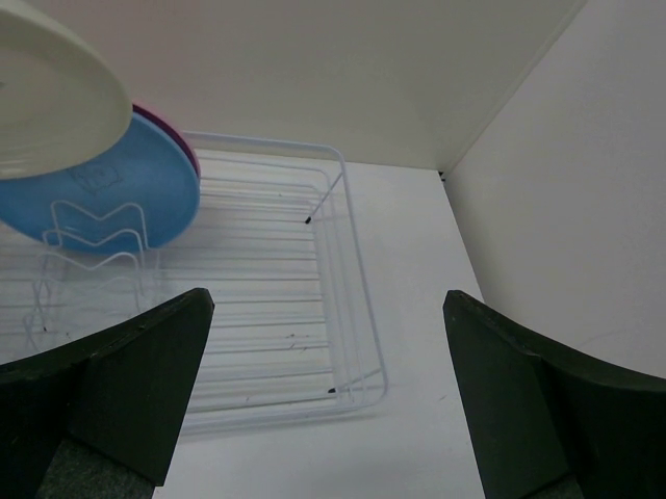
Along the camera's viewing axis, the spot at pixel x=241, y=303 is 49 centimeters out.
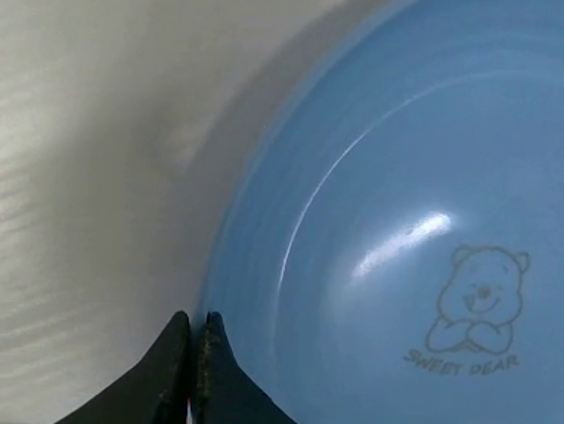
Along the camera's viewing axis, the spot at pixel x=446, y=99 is 16 centimeters out.
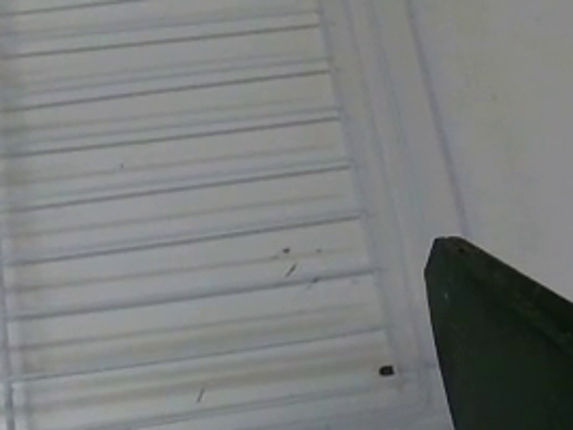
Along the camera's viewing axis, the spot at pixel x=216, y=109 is 48 centimeters out.
